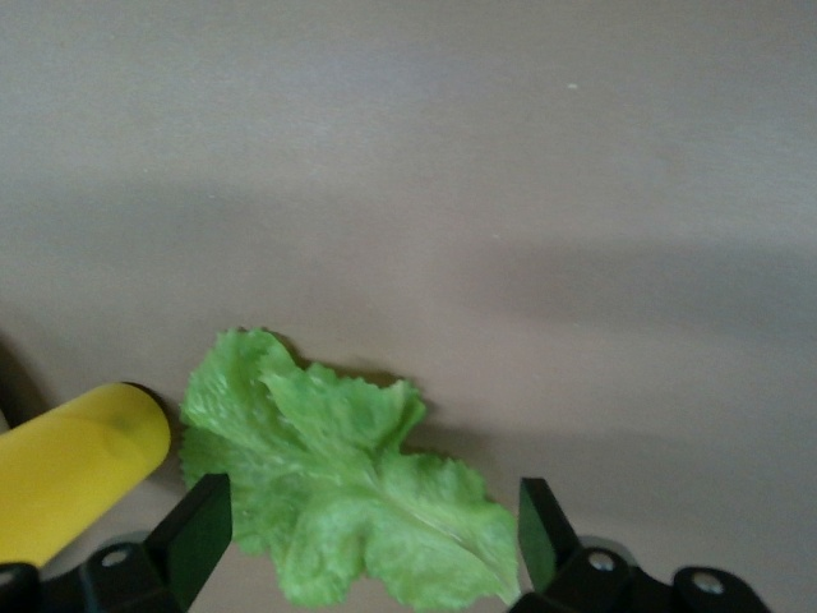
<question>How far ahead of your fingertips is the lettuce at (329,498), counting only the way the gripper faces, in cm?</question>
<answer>4.6 cm from the fingertips.</answer>
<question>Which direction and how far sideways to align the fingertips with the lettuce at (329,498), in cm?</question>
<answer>Maybe 2.4 cm left.</answer>
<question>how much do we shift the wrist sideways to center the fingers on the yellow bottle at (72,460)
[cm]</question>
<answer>Estimate: 11.5 cm left.</answer>
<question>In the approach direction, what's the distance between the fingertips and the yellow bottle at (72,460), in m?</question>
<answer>I'd say 0.019 m.</answer>
